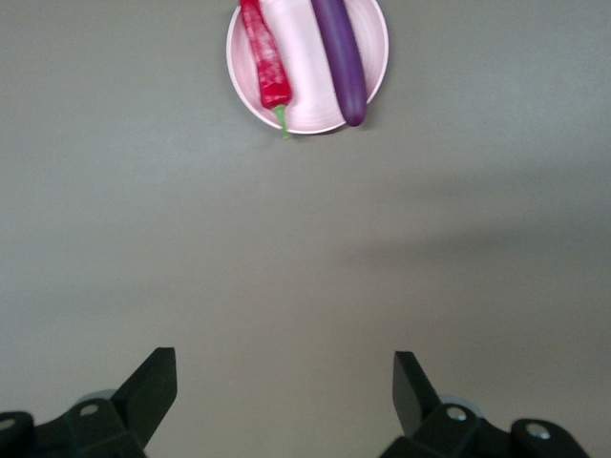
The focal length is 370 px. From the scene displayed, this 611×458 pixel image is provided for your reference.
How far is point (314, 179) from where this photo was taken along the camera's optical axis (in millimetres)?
507

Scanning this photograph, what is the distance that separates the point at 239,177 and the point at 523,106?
386 mm

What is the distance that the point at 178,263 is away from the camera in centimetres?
54.0

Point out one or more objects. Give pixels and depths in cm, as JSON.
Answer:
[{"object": "chili", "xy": [265, 61], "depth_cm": 44.6}, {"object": "eggplant", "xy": [338, 52], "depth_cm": 42.3}, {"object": "pink plate", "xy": [307, 100], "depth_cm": 48.1}]

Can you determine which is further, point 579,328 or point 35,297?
point 35,297

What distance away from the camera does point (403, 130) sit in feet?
1.603

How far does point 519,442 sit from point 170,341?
0.552 m

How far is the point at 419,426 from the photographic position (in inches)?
4.33

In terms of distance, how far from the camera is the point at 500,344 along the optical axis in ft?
1.762

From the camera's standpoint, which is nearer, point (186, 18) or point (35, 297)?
point (186, 18)

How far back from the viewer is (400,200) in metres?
0.506

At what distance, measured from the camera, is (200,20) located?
0.477m

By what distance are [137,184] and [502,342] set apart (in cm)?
57.2

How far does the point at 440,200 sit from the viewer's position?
0.503 metres

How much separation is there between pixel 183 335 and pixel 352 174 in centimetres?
34.8

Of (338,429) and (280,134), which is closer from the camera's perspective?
(280,134)

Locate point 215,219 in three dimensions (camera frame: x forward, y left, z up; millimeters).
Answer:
(525, 132, 19)

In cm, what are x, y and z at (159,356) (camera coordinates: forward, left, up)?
(14.0, 5.7, -4.7)
